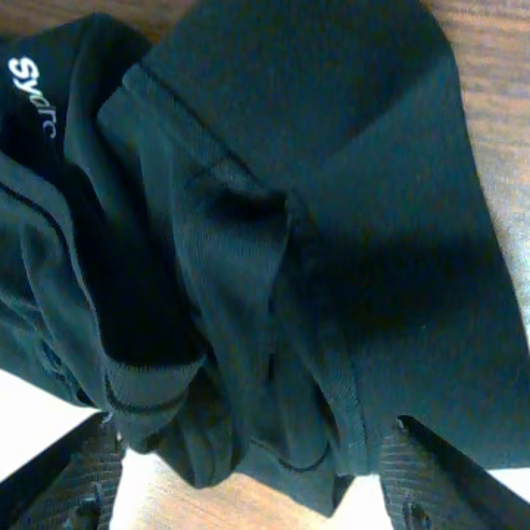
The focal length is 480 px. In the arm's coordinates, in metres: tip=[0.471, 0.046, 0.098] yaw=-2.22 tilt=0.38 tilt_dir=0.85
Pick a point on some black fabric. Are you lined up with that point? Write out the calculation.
Black fabric: at (259, 134)
Where the gripper would land: (346, 266)
Error right in the picture ~ -0.030 m
Error up in the picture ~ 0.048 m
Picture right, in the arm's axes = (cos(yaw), sin(yaw)) = (cos(-2.22), sin(-2.22)) = (-0.605, -0.797)
Picture up, in the arm's axes = (-sin(yaw), cos(yaw)) = (0.797, -0.605)
Move = error right * picture right + error up * picture up = -0.030 * (-0.605, -0.797) + 0.048 * (0.797, -0.605) = (0.056, -0.005) m
Target = tip + move = (0.471, 0.046) + (0.056, -0.005) = (0.527, 0.041) m
Distance to move = sqrt(0.056**2 + (-0.005)**2) = 0.056 m
Lined up (within 0.02 m)? 0.056 >= 0.02, so no
